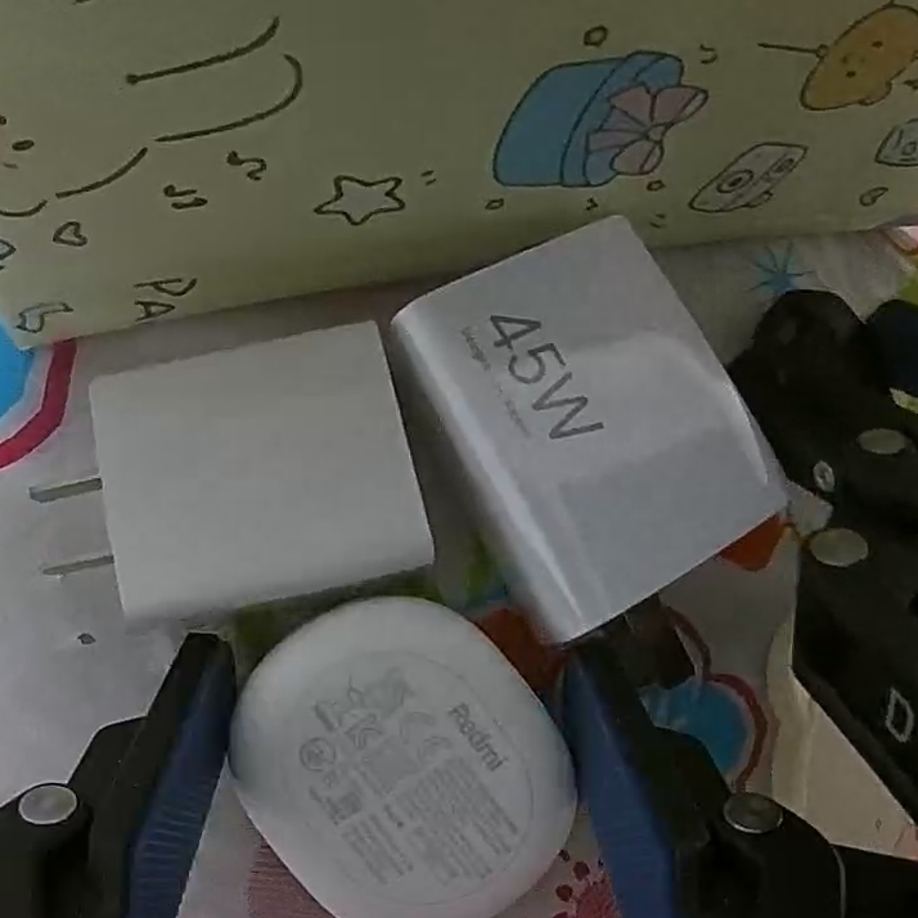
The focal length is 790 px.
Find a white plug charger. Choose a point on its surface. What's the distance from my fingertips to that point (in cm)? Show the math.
Where the fingertips would meet: pixel (390, 656), depth ≈ 13.1 cm
White plug charger: pixel (257, 481), depth ≈ 11.1 cm
Ahead = object depth − fingertip depth = 11.1 − 13.1 = -2.0 cm
Right of the fingertips ≈ -1.9 cm
Down from the fingertips ≈ -3.0 cm
Total distance = √(ahead² + right² + down²) = √((-2.0)² + (-1.9)² + (-3.0)²) = 4.1 cm
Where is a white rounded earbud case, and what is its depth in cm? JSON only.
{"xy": [405, 796], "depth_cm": 9.9}
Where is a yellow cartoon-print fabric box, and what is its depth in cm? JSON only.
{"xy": [386, 70], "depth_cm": 8.2}
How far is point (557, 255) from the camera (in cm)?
12.0
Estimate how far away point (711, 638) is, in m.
0.131
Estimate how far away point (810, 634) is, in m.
0.076
